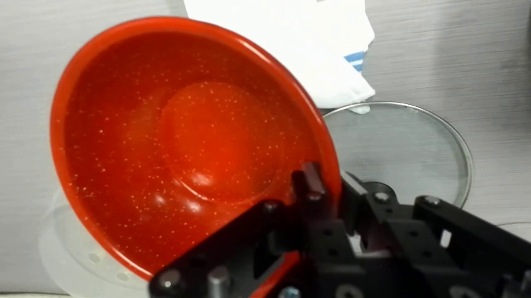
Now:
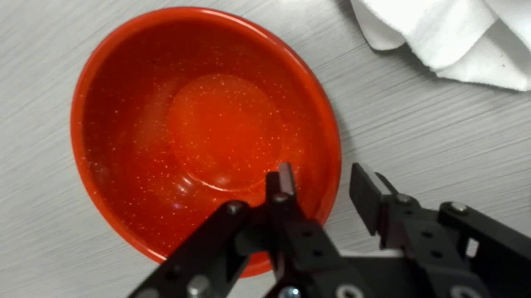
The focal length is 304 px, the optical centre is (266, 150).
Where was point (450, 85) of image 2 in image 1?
hidden
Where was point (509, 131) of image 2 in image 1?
hidden
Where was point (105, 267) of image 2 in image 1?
[18, 163]
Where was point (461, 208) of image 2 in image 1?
on the gripper
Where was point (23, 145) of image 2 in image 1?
out of view
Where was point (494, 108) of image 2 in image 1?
hidden
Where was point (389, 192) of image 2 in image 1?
on the gripper
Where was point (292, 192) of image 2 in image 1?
on the gripper
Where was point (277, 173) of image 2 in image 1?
on the gripper
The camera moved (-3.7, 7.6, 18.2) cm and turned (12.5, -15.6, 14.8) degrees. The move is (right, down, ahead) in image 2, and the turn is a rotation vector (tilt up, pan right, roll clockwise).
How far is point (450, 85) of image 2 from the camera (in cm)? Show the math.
Match in image 1: hidden, so can't triangulate
Depth ≈ 18.1 cm
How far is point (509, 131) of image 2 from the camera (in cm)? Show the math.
Match in image 1: hidden, so can't triangulate
Depth ≈ 18.0 cm
